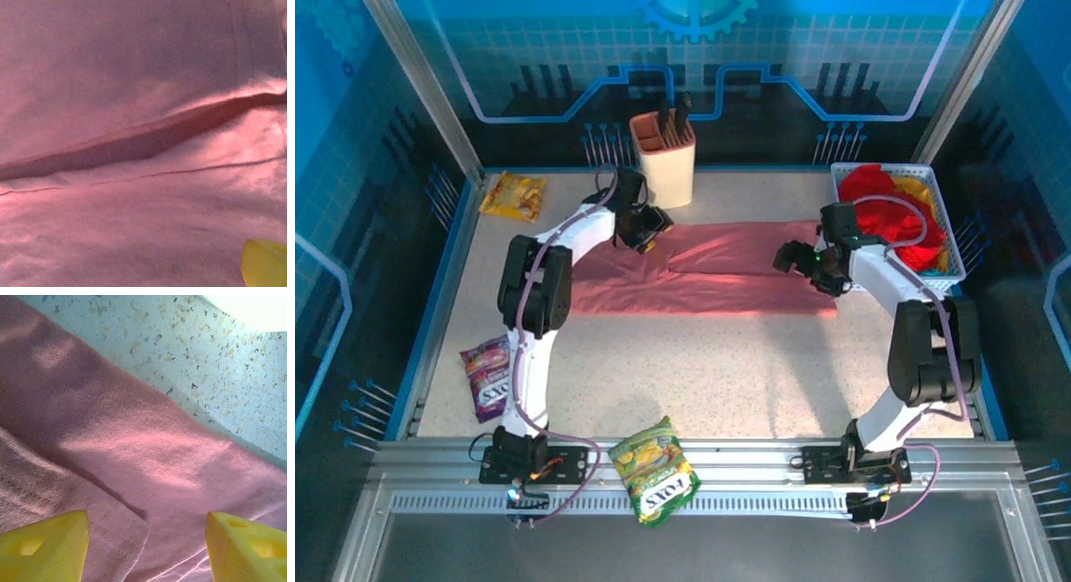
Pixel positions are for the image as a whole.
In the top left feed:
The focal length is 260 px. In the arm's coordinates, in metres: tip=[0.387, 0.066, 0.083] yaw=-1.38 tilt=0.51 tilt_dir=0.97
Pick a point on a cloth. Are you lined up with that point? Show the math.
Cloth: pixel (99, 97)
Going straight down, the gripper lands at: (158, 203)
Error right in the picture: about -0.038 m
Error up in the picture: about 0.066 m
Picture right, in the arm's axes = (cos(yaw), sin(yaw)) = (cos(-1.38), sin(-1.38)) = (0.190, -0.982)
Picture up, in the arm's axes = (-sin(yaw), cos(yaw)) = (0.982, 0.190)
Move = error right * picture right + error up * picture up = -0.038 * (0.190, -0.982) + 0.066 * (0.982, 0.190) = (0.058, 0.050) m
Target = tip + move = (0.387, 0.066) + (0.058, 0.050) = (0.445, 0.116) m
Distance to move = sqrt(0.058^2 + 0.050^2) = 0.077 m
Lined up (within 0.02 m)? 0.077 >= 0.02, so no
